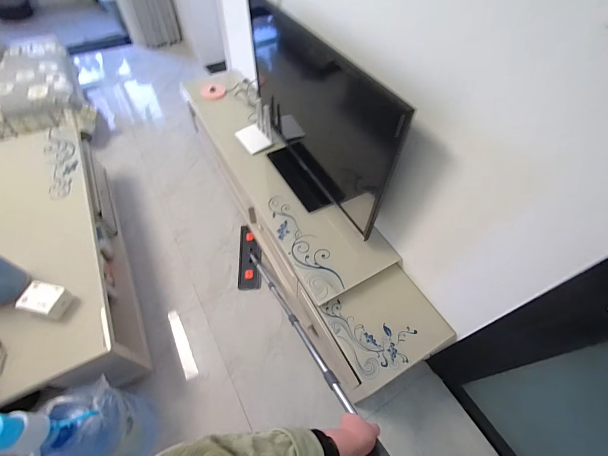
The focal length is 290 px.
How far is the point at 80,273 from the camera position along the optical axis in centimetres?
108.3

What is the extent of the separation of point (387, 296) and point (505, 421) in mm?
723

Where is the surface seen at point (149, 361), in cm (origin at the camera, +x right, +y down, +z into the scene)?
(-71.3, 61.5, 135.0)

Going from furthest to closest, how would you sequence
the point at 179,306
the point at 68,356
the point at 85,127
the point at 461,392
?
the point at 85,127 > the point at 179,306 > the point at 461,392 > the point at 68,356

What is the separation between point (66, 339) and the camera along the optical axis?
998 mm

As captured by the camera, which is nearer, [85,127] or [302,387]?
[302,387]

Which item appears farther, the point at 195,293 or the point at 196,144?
the point at 196,144

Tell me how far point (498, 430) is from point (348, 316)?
0.811 m

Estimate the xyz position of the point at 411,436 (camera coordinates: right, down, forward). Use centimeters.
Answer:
(45.1, 87.2, 122.7)

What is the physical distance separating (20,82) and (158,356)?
2.066 meters

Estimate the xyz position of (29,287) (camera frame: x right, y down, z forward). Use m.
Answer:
(-0.947, 0.205, 1.011)

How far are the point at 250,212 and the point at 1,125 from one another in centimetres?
167.9

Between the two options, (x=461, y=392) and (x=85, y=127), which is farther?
(x=85, y=127)

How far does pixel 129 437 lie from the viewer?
3.209ft

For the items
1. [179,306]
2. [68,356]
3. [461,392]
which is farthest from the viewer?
[179,306]

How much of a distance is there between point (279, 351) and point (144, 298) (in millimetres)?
746

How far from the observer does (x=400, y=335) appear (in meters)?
1.091

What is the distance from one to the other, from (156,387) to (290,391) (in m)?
0.610

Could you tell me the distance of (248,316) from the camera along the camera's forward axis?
1496 millimetres

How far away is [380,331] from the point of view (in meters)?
1.092

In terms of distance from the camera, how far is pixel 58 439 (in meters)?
0.808

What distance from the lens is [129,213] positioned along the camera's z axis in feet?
5.788

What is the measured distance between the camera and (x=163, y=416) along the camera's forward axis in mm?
1302
